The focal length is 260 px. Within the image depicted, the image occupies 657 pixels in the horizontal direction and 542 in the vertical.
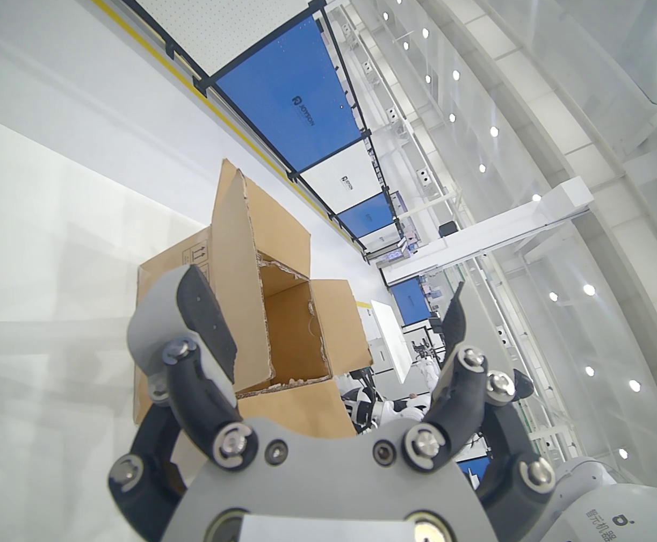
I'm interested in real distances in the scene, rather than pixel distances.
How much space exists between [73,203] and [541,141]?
927.1 centimetres

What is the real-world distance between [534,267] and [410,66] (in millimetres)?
8054

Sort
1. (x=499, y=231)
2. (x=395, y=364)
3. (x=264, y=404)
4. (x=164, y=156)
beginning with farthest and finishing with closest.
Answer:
(x=499, y=231) > (x=395, y=364) > (x=164, y=156) > (x=264, y=404)

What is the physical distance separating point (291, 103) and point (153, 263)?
101.85 inches

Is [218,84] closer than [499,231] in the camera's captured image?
Yes

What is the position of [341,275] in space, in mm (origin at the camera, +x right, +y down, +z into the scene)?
(206, 66, 3956)

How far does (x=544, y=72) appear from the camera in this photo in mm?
6334

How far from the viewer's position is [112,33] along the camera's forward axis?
1.343m

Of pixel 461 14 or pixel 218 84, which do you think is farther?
pixel 461 14

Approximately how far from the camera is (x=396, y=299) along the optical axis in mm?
7440

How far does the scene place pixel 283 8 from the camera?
67.23 inches

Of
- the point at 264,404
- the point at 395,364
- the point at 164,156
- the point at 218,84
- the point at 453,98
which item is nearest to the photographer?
the point at 264,404

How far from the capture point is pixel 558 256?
23.382ft

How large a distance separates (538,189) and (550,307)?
3.650 m

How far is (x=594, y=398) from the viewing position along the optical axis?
6.828 meters

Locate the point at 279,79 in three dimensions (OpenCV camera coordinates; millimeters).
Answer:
(-427, -1664, 2179)

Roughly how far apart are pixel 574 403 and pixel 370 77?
11802 millimetres

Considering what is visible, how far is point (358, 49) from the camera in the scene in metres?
7.847

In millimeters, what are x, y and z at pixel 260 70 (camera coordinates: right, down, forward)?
(-564, -1660, 2072)

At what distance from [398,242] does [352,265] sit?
216.7 centimetres

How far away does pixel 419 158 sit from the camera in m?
8.128

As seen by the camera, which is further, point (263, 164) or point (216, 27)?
point (263, 164)

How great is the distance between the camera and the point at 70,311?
309 millimetres
